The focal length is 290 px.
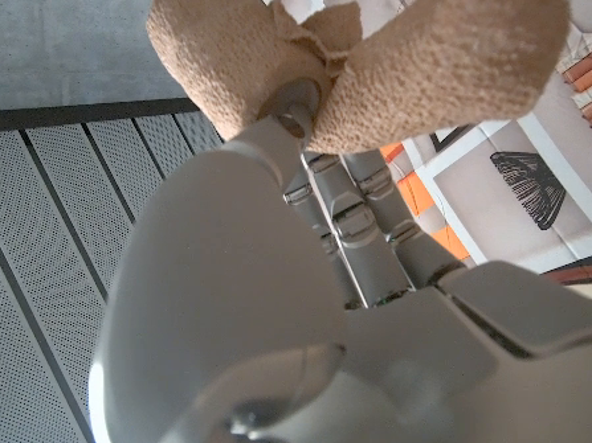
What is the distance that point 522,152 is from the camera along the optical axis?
1.242ft

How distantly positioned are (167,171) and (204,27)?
55.83 inches

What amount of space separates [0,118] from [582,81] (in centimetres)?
156.7

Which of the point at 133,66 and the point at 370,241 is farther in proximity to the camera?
the point at 133,66

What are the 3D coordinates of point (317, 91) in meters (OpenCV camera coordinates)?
(0.008, -0.044, 0.112)

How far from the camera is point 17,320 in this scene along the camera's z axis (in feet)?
2.930

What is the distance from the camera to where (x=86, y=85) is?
119.2cm

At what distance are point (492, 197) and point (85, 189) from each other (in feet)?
4.333

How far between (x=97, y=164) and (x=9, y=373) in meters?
0.724

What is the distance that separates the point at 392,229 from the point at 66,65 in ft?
4.535

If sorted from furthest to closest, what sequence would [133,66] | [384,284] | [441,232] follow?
[133,66] > [441,232] > [384,284]

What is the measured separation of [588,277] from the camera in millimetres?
363

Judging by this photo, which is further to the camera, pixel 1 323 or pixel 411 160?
pixel 1 323

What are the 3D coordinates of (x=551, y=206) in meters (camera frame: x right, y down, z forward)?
(0.325, -0.017, 0.372)

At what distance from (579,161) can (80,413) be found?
4.217 feet

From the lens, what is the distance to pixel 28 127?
1.118 metres

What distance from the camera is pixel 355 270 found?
115mm

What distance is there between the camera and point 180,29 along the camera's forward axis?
11.1 cm

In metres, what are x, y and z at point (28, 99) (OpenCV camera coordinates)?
(-0.975, -0.407, 1.107)

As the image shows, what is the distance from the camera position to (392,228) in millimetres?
120

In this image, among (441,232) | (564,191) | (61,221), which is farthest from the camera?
(61,221)

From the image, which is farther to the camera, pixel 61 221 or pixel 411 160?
pixel 61 221

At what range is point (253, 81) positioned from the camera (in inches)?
4.12
